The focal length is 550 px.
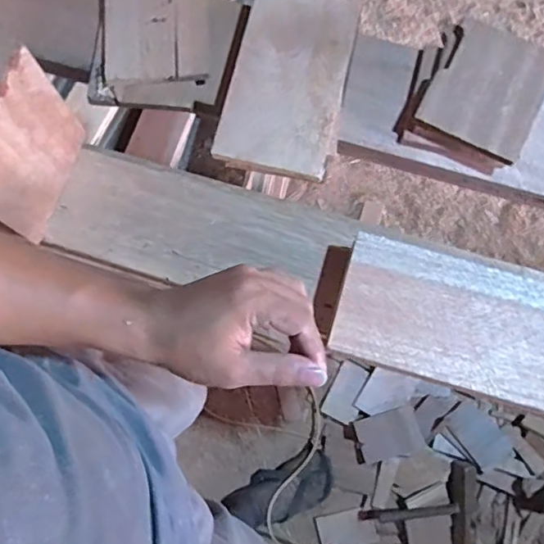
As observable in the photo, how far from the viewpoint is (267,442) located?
50.19 inches

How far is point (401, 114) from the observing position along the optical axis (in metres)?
0.575

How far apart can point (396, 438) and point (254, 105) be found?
2.936 ft

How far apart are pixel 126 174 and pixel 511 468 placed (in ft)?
3.380

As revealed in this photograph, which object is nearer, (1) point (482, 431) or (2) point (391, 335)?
(2) point (391, 335)

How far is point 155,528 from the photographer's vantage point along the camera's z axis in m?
0.357

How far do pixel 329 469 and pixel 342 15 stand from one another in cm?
97.4

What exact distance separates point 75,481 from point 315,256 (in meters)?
0.310

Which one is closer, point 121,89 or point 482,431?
point 121,89

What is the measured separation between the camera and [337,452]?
123.3cm

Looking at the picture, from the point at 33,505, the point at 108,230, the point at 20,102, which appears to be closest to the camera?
the point at 33,505

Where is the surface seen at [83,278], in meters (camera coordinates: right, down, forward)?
(-0.133, 0.004, 0.385)

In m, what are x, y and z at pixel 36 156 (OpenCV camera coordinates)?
(-0.212, -0.104, 0.493)

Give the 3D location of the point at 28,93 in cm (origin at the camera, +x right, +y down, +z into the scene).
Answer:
(-20.0, -14.6, 44.9)

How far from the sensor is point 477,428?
1.190 metres

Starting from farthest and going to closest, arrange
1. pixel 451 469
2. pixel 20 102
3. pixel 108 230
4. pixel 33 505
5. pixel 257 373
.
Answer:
pixel 451 469
pixel 108 230
pixel 20 102
pixel 257 373
pixel 33 505

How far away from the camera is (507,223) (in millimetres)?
1316

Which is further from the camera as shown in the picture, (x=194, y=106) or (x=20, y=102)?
(x=194, y=106)

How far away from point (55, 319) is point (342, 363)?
96.1 cm

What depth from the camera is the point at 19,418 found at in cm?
29.1

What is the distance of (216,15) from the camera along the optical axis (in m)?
0.580

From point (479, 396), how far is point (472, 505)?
0.227m

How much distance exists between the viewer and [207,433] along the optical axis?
1.307m
